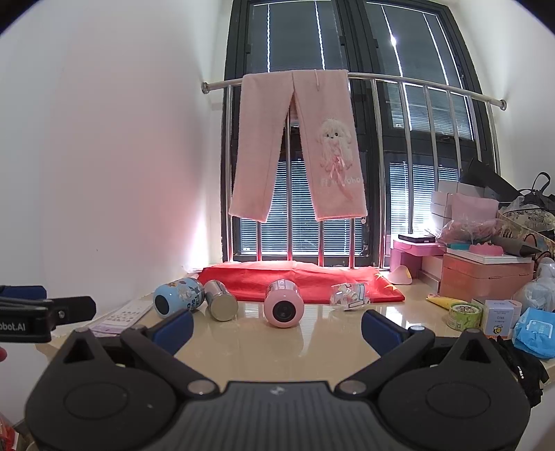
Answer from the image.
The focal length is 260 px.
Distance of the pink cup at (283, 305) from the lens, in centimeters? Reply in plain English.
Approximately 50.8cm.
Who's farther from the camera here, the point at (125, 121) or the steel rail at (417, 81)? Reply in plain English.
It would be the steel rail at (417, 81).
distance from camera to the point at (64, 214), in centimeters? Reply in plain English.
I'd estimate 40.3cm.
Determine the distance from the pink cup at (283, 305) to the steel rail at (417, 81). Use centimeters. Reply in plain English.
roughly 114.4cm
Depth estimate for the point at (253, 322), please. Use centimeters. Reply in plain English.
About 54.5cm from the camera.
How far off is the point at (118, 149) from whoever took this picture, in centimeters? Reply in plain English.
Somewhere near 55.7cm.
